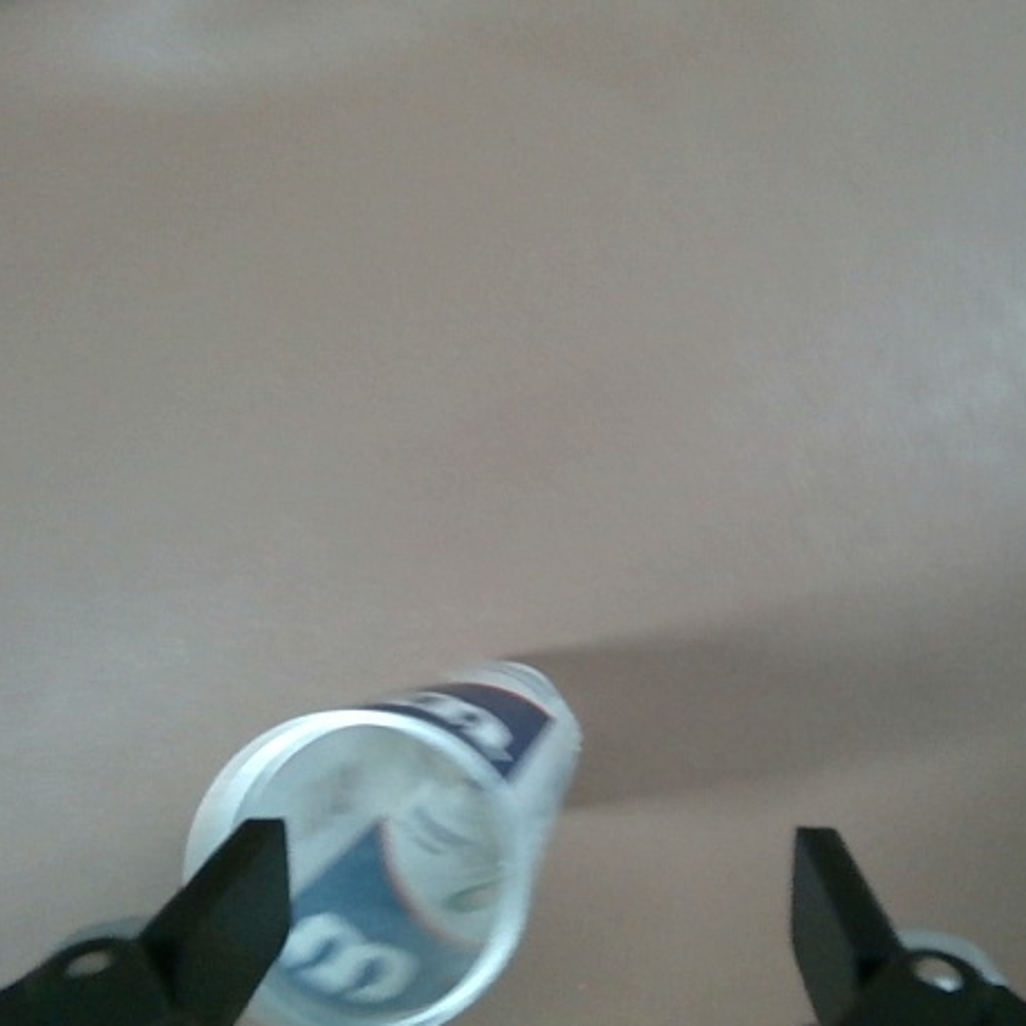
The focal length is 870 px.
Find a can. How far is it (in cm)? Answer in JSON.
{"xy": [417, 800], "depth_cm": 22.7}
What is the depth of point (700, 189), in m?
0.410
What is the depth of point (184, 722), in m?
0.409
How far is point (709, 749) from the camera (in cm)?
39.2
